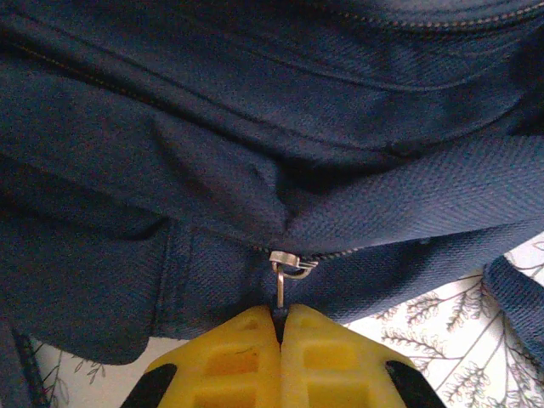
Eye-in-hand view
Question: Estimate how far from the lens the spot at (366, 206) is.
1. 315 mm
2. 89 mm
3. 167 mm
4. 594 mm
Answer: 2. 89 mm

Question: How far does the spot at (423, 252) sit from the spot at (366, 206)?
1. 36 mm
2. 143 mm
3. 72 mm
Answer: 1. 36 mm

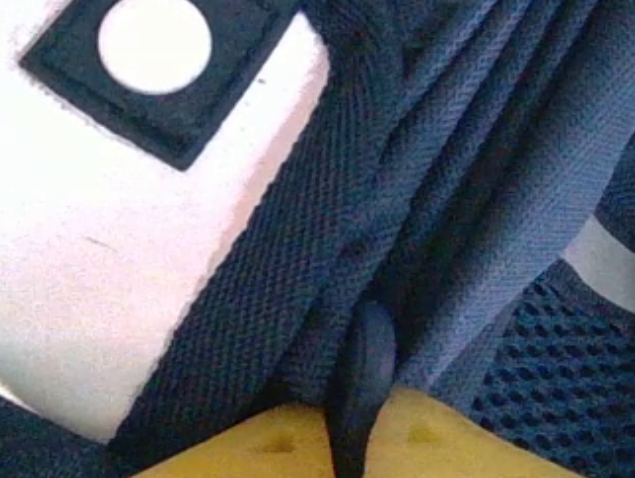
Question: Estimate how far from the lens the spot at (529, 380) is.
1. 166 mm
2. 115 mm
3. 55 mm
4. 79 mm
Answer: 2. 115 mm

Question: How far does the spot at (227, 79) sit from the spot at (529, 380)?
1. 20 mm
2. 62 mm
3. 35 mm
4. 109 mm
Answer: 2. 62 mm

